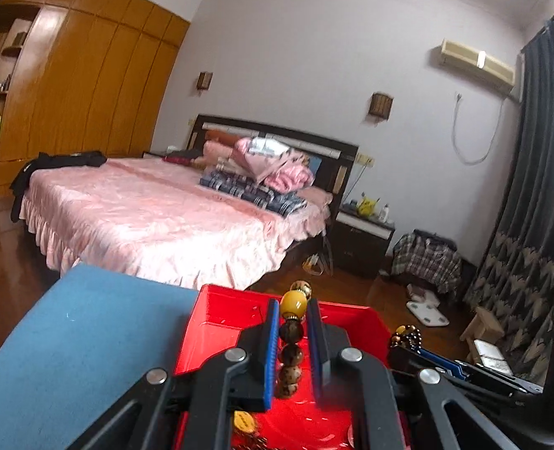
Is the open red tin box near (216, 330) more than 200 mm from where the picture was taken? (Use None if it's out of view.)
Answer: Yes
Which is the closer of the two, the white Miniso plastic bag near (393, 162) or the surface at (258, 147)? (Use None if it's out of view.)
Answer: None
